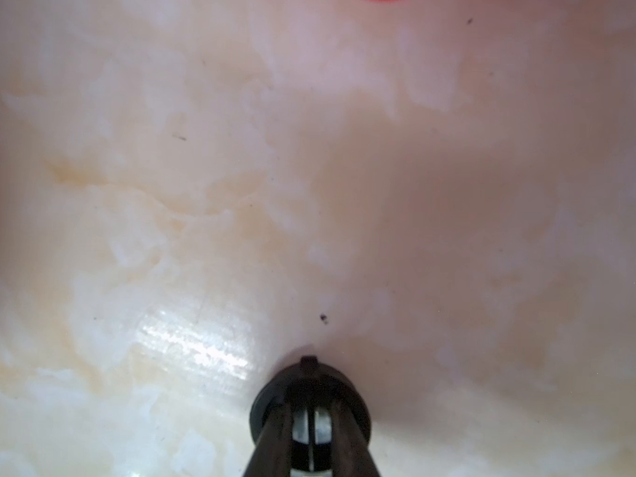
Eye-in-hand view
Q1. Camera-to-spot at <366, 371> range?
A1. About 9.6 cm

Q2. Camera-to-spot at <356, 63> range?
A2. About 8.1 cm

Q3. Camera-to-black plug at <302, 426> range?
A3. About 8.9 cm

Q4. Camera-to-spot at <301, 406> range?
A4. About 8.8 cm

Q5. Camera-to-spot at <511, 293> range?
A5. About 9.0 cm

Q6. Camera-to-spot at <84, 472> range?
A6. About 10.6 cm

